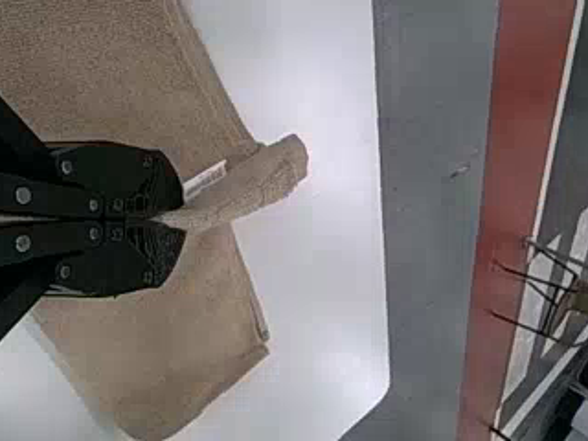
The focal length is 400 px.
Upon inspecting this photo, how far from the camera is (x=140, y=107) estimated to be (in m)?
0.29

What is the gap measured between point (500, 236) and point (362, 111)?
8.982 ft

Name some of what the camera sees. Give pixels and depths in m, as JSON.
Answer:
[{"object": "towel", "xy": [155, 353], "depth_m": 0.370}]

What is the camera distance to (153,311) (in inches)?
13.95

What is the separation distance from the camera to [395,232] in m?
1.96

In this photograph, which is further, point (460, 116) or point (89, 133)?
point (460, 116)

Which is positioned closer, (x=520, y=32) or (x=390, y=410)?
(x=520, y=32)

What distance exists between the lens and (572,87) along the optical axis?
2.59 meters

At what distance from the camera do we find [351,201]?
47.2 cm

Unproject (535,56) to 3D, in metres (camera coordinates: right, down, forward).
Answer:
(1.373, -0.937, 2.155)

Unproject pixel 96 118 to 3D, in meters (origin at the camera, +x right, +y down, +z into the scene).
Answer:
(-0.135, -0.070, 0.280)

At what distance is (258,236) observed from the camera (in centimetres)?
41.1

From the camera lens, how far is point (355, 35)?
15.29 inches

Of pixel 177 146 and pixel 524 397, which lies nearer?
pixel 177 146

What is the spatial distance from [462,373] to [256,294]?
351.5cm

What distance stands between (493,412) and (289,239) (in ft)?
16.75

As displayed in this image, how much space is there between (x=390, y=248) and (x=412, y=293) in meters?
0.46

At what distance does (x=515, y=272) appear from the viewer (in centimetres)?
305.9
